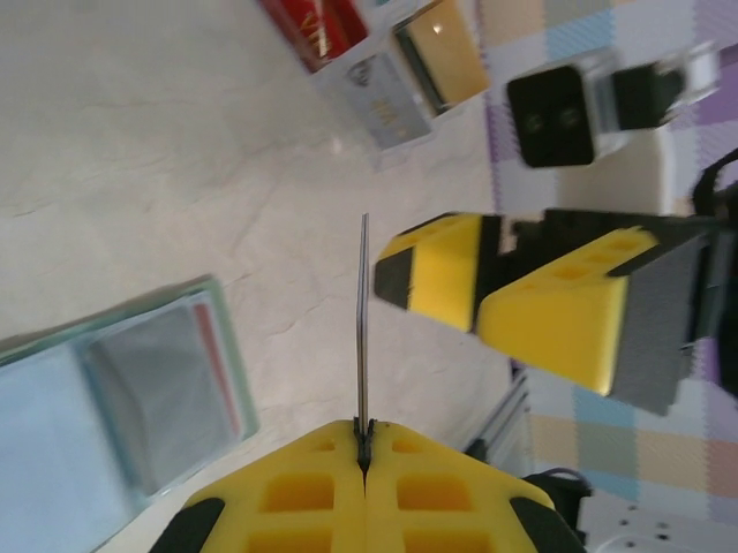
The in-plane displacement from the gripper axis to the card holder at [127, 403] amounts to 117 millimeters left and 81 millimeters down.
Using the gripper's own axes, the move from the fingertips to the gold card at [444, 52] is 67 millimeters right, 77 millimeters up and 340 millimeters forward.
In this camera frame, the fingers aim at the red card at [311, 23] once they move up.
